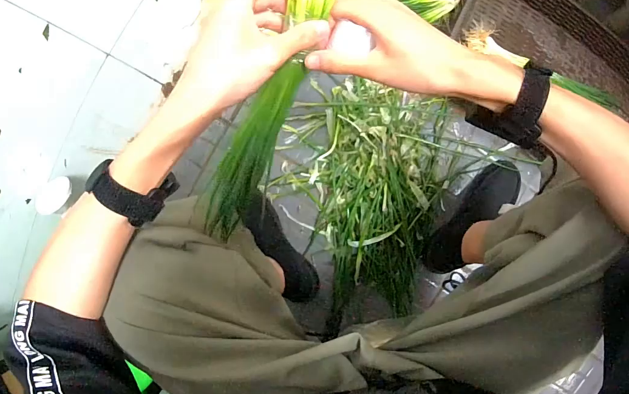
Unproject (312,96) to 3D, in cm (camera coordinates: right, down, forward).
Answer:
(-0.5, -22.2, 80.0)

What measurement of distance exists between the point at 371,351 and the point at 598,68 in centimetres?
91.6

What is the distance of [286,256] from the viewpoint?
798mm

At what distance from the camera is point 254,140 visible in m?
0.356

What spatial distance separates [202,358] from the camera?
0.348 meters

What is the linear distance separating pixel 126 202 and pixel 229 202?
0.162m

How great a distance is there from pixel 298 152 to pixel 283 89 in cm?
48.1

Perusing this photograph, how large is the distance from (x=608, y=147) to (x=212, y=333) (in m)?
0.394

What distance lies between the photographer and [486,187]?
0.758 metres

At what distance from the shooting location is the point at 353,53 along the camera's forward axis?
0.288 metres

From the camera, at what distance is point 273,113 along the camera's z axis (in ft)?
1.120

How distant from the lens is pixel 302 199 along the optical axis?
0.813 meters

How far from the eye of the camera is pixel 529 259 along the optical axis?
1.017ft

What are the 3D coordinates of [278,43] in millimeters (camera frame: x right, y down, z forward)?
(-26, -114, 260)

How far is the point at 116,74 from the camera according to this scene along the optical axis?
611 mm

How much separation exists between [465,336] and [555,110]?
0.833ft

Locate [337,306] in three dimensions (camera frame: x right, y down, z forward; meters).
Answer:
(0.051, 0.236, 0.783)

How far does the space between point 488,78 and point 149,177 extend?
25.9 centimetres
